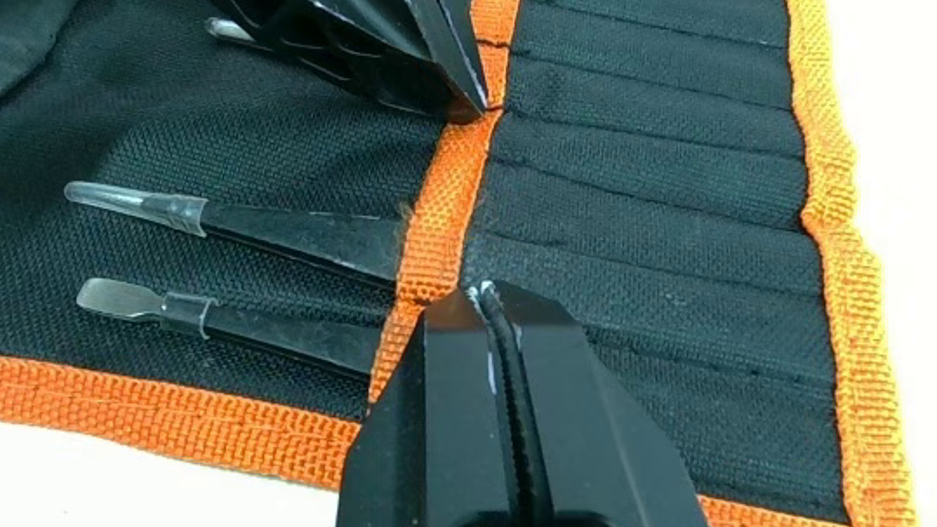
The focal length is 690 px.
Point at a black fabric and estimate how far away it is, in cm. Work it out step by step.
Location: (642, 199)
Endpoints: (478, 201), (805, 175)
Apparent span = √((805 - 478)² + (201 - 175)²) = 328 px
Real span ≈ 5.8 cm
Depth = focal length × real span / apparent span = 690 × 5.8 / 328 = 12.2 cm
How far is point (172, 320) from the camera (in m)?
0.10
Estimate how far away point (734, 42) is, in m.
0.14
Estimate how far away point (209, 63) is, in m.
0.14
